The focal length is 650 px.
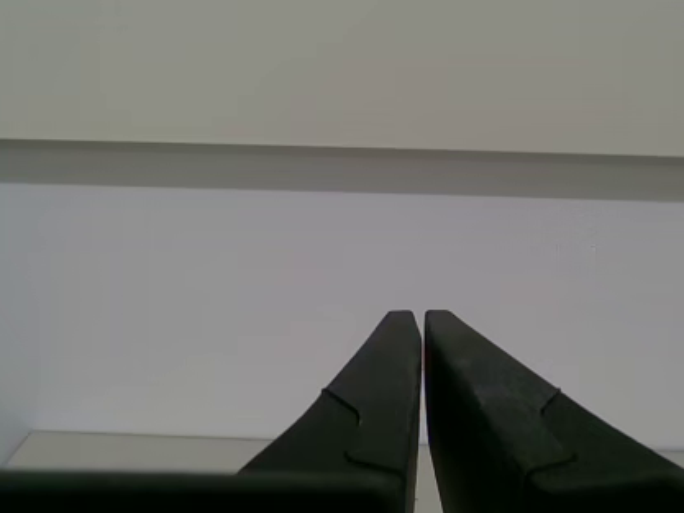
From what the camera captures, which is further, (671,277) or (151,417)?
(151,417)

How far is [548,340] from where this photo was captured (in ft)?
1.892

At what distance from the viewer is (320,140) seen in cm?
49.4

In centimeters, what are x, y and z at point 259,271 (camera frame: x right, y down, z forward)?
(-7.1, 1.3, 56.0)

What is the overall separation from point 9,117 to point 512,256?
16.51 inches

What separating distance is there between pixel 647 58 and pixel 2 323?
1.905ft

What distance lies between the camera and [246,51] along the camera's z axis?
0.466m

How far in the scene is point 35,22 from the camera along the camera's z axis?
18.15 inches

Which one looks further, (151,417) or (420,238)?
(151,417)

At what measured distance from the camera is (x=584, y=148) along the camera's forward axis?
1.617 ft

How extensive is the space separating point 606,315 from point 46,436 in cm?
53.2

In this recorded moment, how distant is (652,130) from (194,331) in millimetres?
417

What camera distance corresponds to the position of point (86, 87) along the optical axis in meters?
0.481

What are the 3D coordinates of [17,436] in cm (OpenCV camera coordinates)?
(-31.3, 17.3, 62.9)

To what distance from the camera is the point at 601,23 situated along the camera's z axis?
45.3cm

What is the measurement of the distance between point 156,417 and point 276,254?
0.206 m

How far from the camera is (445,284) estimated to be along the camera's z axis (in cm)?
56.0

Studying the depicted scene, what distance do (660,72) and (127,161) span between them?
42.0cm

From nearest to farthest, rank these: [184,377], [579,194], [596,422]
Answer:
[596,422], [579,194], [184,377]

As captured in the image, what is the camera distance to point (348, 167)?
0.524 metres

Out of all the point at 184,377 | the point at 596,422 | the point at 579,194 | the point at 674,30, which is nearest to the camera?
the point at 596,422

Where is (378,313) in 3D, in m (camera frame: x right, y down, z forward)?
(0.032, 0.051, 0.573)

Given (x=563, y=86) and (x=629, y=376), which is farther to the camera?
(x=629, y=376)
